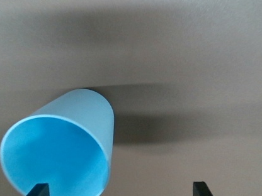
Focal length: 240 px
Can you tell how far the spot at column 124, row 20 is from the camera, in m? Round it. around 0.20 m
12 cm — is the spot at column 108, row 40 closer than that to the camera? no
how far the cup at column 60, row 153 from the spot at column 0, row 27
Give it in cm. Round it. around 12 cm
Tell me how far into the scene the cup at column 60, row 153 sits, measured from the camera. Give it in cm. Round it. around 21 cm
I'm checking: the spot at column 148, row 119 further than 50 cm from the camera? no
